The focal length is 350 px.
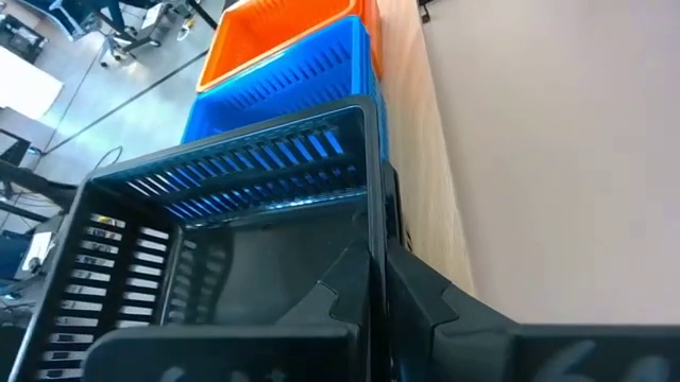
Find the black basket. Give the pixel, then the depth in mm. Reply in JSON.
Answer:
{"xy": [213, 255], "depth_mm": 204}

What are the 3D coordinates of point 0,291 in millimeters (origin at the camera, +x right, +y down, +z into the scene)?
(-2457, 695, 2448)

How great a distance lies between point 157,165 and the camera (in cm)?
17.1

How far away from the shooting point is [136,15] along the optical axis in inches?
139.65

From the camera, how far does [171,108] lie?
268.0 centimetres

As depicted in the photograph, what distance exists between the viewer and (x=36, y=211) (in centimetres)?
282.9

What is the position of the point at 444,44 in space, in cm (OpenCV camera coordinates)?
(9.1, -13.5, 30.7)

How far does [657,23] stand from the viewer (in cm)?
21.5

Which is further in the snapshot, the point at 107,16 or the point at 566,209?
the point at 107,16

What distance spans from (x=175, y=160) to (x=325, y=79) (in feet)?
0.477

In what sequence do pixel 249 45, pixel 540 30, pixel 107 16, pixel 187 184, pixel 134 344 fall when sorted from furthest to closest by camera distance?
pixel 107 16
pixel 249 45
pixel 540 30
pixel 187 184
pixel 134 344

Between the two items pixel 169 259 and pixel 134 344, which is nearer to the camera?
pixel 134 344

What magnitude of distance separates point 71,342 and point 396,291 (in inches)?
6.74

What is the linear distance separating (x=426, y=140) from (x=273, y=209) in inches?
4.02

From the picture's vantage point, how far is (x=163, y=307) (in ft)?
0.652

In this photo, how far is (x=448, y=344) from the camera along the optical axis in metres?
0.050

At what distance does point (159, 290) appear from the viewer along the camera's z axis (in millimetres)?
201

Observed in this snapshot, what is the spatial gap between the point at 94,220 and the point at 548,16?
33.6 cm
